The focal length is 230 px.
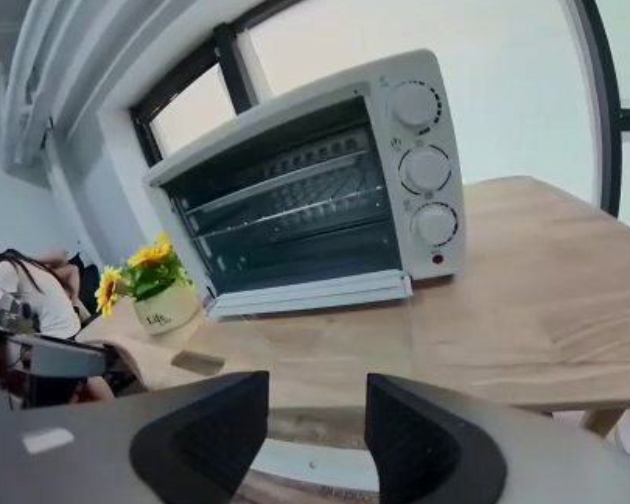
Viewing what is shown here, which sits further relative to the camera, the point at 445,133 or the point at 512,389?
the point at 445,133

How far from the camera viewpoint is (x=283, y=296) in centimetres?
34.0

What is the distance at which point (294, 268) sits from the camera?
1.179 feet

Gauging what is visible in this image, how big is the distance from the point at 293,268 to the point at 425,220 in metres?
0.206

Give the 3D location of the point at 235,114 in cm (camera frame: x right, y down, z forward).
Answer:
(-43.3, -75.3, 114.1)

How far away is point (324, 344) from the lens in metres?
0.260

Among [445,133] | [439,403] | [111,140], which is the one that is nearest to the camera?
[439,403]

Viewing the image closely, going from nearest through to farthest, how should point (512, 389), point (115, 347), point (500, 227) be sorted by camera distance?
point (512, 389)
point (500, 227)
point (115, 347)

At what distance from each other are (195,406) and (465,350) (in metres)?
0.224

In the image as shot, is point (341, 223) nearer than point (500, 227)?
Yes

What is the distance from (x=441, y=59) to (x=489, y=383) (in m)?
1.148

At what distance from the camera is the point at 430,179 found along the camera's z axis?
213mm

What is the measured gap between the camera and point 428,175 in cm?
21.1

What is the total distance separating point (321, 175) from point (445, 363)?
0.807 feet

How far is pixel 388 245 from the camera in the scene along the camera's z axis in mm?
307

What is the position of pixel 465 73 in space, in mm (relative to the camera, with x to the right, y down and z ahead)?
(622, -744, 731)

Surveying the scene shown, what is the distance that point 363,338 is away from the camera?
0.250 m

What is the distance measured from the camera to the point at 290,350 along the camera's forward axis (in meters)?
0.268

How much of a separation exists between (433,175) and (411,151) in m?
0.032

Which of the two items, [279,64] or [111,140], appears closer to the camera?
[279,64]

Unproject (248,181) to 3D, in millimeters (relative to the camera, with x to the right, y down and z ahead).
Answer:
(-91, -97, 307)

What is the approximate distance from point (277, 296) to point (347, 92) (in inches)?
11.01

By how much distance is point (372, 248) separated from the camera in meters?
0.315
